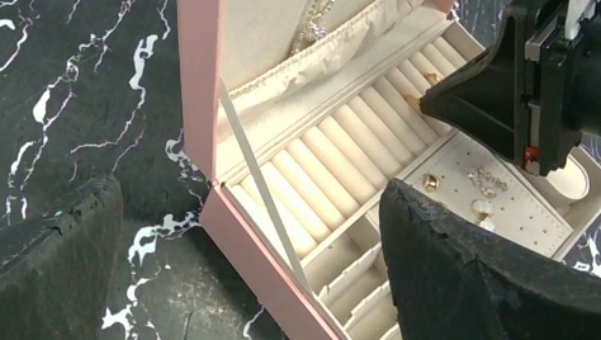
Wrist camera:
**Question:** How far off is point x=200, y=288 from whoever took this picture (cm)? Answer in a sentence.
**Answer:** The distance from the camera to point x=200, y=288 comes out to 37.2 centimetres.

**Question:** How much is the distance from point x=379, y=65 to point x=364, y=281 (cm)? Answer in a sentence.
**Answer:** Going straight from point x=379, y=65 to point x=364, y=281 covers 14.6 centimetres.

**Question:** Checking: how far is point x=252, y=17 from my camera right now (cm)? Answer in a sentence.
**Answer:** The camera sees point x=252, y=17 at a depth of 25.3 centimetres.

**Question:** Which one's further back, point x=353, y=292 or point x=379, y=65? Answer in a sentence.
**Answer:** Of the pair point x=353, y=292 and point x=379, y=65, the one farther out is point x=379, y=65.

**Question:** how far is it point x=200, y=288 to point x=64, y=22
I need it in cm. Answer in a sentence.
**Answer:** The distance of point x=200, y=288 from point x=64, y=22 is about 23.1 centimetres.

